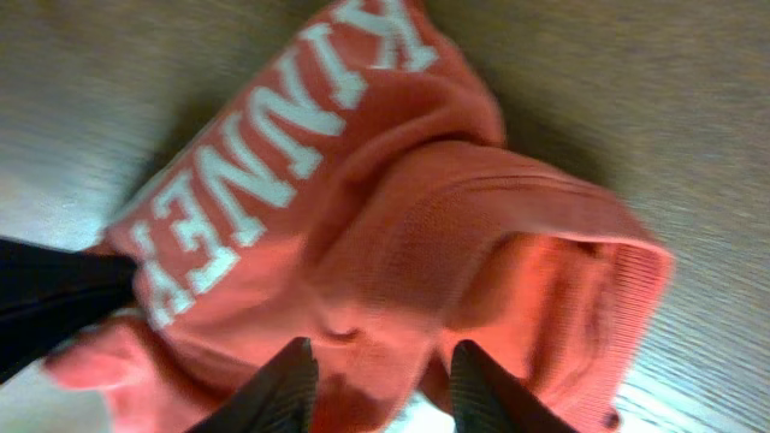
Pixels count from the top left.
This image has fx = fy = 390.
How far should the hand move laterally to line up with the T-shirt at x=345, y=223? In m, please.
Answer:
Left 0.011 m.
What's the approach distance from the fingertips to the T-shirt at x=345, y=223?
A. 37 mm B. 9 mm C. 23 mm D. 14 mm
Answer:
A. 37 mm
